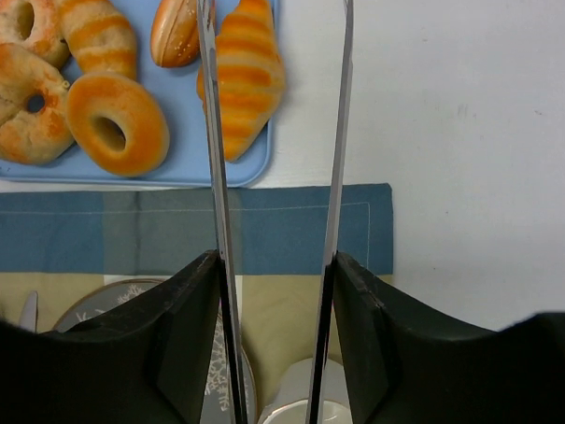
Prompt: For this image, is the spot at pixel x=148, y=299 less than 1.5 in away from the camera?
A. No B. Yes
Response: A

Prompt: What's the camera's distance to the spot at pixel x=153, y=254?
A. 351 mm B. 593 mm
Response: A

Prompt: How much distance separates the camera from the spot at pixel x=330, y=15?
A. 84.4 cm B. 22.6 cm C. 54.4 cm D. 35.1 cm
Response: D

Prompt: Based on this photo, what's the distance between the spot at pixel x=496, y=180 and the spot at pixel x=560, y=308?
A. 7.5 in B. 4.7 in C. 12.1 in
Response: B

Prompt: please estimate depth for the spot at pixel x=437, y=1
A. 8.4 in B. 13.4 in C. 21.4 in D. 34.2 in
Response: B

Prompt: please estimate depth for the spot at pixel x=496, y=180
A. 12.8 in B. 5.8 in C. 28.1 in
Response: A

